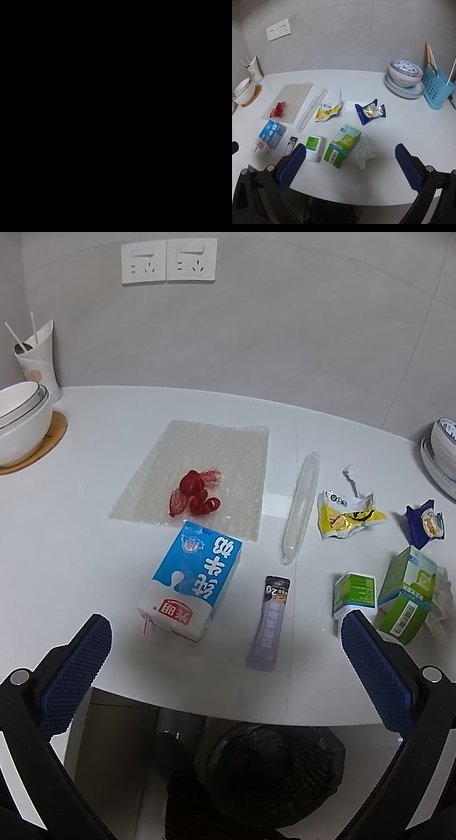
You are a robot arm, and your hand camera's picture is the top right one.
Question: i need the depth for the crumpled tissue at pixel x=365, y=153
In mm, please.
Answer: The crumpled tissue at pixel x=365, y=153 has a depth from the camera of 274 mm.

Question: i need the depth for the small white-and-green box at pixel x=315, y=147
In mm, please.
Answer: The small white-and-green box at pixel x=315, y=147 has a depth from the camera of 258 mm.

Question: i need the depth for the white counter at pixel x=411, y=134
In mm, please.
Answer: The white counter at pixel x=411, y=134 has a depth from the camera of 316 mm.

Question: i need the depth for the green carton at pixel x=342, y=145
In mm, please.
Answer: The green carton at pixel x=342, y=145 has a depth from the camera of 255 mm.

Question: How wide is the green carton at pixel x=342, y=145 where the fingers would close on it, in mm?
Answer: The width of the green carton at pixel x=342, y=145 is 51 mm.

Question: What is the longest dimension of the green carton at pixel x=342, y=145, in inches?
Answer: Along its longest axis, the green carton at pixel x=342, y=145 measures 4.3 in.

